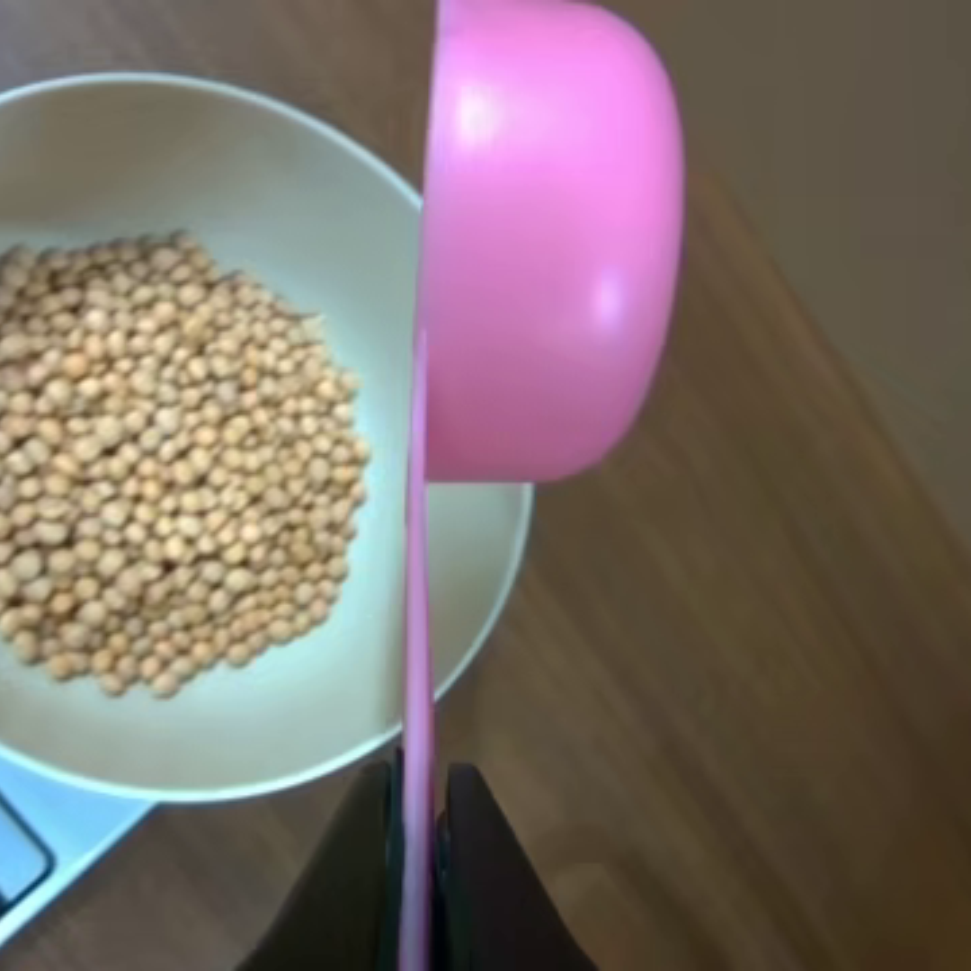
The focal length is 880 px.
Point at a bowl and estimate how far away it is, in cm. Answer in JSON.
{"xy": [84, 160], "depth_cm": 22.0}
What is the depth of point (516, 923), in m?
0.061
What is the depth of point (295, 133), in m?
0.225
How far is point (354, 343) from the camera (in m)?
0.269
